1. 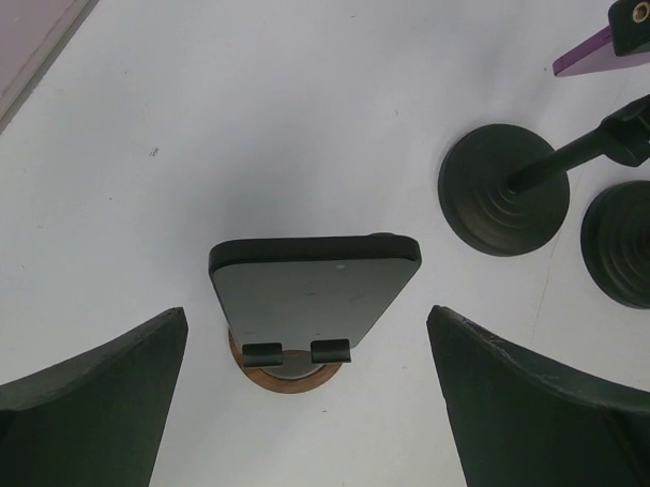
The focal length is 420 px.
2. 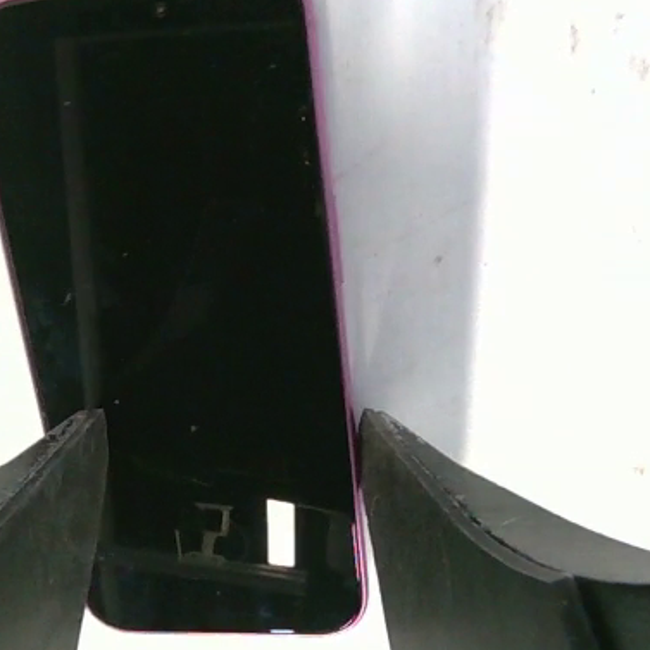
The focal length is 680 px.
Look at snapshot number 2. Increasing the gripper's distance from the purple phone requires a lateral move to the right.
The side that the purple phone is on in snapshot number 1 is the right.
